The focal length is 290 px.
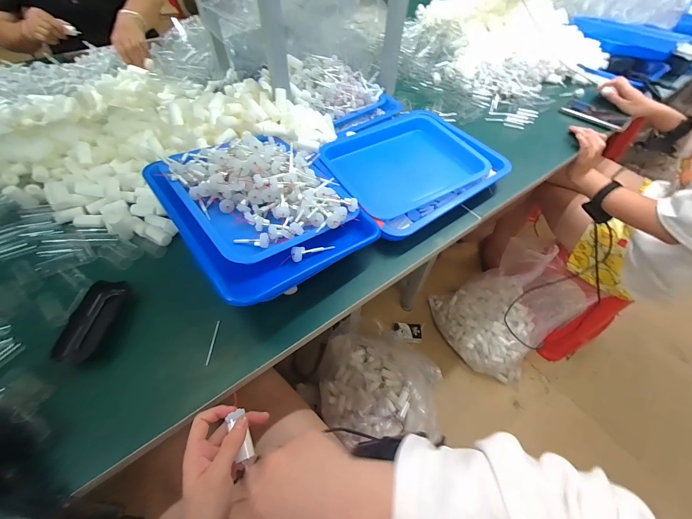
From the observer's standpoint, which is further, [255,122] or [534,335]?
[534,335]

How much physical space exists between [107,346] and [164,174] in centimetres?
25.5

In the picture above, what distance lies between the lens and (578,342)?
3.442 ft

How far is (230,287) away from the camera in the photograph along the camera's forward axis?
0.347m

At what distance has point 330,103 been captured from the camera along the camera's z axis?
0.669 meters

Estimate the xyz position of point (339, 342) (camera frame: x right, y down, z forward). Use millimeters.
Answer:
(-18, 231, 812)

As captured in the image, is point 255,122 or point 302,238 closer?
point 302,238

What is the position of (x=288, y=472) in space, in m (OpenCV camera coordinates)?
(-0.046, 0.168, 0.230)

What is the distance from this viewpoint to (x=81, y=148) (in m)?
0.525

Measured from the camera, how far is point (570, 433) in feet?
3.267

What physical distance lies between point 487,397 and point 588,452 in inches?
13.73

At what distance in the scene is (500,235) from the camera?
1213 millimetres

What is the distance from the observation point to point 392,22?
25.81 inches

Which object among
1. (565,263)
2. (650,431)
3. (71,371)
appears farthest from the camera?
(650,431)

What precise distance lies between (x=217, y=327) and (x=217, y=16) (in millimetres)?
766

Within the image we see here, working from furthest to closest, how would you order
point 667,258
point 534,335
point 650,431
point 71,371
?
point 650,431 → point 534,335 → point 667,258 → point 71,371

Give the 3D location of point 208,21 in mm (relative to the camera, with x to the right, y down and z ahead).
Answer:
(-334, -579, 708)

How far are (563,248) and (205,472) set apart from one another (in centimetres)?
103.3

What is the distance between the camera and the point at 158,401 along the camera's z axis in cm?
36.6

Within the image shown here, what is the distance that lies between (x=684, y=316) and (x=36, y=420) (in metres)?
2.198

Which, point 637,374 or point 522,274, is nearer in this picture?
point 522,274

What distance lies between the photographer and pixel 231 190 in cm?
44.7

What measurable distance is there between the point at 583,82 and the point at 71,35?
1505 mm
